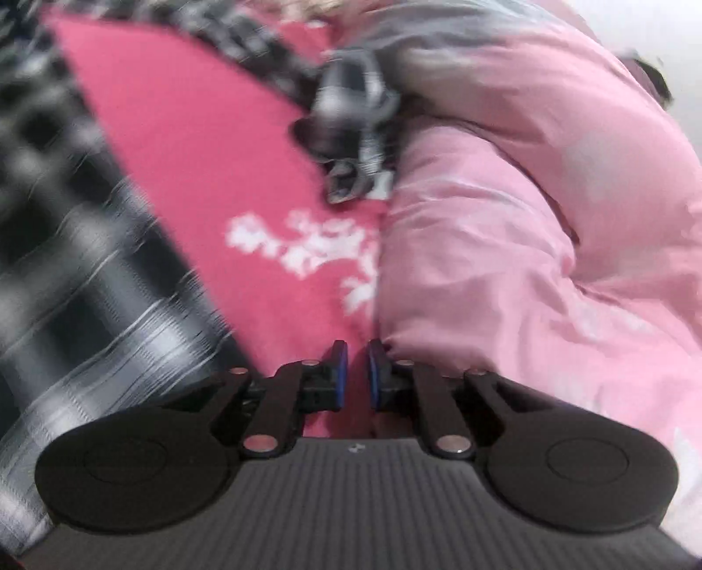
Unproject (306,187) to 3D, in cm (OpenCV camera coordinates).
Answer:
(-3.4, -6.9, 21.5)

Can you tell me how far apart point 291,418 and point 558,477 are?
57mm

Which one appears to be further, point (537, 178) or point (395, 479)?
point (537, 178)

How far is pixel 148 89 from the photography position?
0.173 metres

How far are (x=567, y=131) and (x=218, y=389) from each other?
0.846ft

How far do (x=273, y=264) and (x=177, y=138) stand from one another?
0.108 metres

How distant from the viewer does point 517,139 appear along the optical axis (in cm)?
21.0

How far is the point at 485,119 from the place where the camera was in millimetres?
223

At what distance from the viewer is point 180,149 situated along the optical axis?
168 mm

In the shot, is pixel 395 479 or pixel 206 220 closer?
pixel 395 479

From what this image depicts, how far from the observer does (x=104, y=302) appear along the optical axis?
10.4 cm

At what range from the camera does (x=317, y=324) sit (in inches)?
6.46

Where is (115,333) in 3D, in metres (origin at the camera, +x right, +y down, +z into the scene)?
(-0.095, 0.017, 0.103)

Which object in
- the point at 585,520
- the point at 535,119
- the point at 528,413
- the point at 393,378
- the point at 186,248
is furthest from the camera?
the point at 535,119

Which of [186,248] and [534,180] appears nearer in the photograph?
[186,248]

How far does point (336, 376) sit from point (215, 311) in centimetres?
7.0

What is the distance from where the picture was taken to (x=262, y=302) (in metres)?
0.154

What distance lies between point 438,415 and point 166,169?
0.598 ft

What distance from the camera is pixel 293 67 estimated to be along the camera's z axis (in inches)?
10.74

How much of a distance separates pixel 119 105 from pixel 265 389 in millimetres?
214

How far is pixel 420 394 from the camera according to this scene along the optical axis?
80mm

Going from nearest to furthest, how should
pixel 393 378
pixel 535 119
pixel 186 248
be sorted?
pixel 393 378
pixel 186 248
pixel 535 119

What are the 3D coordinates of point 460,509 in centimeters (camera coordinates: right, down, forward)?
(1.6, 3.4, 4.1)
